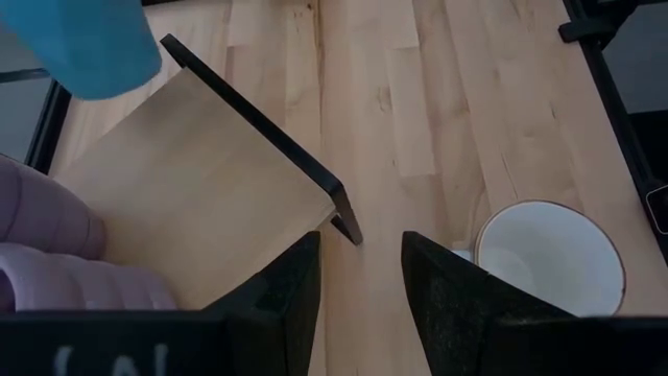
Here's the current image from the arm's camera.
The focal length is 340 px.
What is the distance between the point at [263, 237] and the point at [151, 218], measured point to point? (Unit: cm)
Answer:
9.0
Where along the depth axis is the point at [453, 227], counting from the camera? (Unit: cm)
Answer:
36.6
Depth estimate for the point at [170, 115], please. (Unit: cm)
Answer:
28.3
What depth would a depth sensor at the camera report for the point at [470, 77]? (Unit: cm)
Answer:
42.9
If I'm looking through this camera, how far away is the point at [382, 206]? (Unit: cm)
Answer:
38.4
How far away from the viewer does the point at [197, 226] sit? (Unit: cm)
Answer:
24.4
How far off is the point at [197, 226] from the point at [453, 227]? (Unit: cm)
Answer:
25.8
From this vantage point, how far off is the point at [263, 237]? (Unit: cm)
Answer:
23.3
